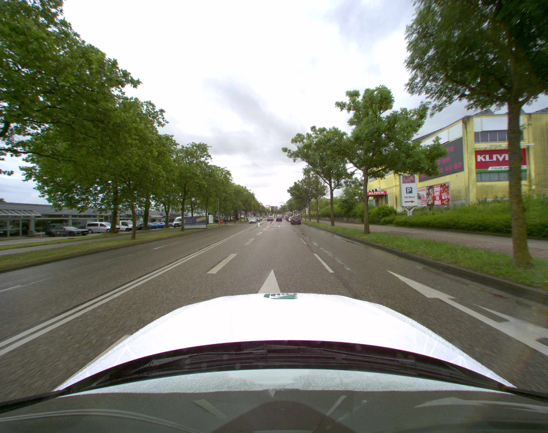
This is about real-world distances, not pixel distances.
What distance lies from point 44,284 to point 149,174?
13352 mm

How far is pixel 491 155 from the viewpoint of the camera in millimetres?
23190

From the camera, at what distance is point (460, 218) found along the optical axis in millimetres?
12981

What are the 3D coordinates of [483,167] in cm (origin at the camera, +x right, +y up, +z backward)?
(2328, 535, -2319)

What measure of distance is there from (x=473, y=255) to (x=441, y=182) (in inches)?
1087

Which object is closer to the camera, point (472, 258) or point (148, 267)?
point (472, 258)

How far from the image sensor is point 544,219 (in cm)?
880

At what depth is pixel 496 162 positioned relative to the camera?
23.2 meters

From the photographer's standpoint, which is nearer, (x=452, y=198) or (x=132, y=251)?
(x=132, y=251)

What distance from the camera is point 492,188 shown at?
75.9 feet

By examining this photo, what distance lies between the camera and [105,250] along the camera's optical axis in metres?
12.2

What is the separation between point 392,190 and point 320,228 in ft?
75.9

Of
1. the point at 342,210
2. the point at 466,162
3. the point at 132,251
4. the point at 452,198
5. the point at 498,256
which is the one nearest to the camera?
the point at 498,256

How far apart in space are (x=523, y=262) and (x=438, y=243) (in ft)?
10.8

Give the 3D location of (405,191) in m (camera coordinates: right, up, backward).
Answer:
(12.00, 2.21, -19.23)

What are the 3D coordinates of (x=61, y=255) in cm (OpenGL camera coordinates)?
(-1065, -195, -1010)

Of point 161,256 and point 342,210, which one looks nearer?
point 161,256

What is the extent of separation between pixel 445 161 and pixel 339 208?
55.0 feet

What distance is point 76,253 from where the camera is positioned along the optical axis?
35.3 feet

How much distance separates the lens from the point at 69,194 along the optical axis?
2128cm

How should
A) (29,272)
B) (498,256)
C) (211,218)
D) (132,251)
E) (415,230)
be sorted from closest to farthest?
1. (498,256)
2. (29,272)
3. (132,251)
4. (415,230)
5. (211,218)

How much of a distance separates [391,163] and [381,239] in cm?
449

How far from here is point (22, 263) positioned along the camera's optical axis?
27.6ft
